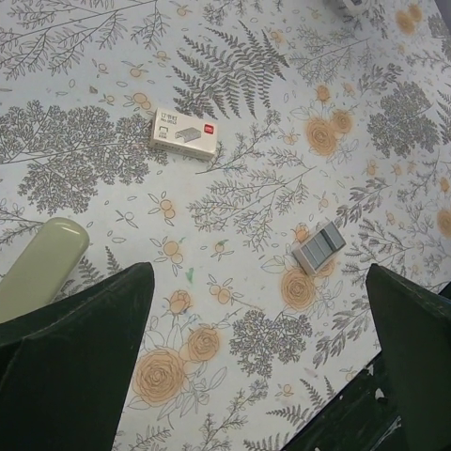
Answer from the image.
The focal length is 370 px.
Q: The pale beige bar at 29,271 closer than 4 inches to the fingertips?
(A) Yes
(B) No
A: (B) No
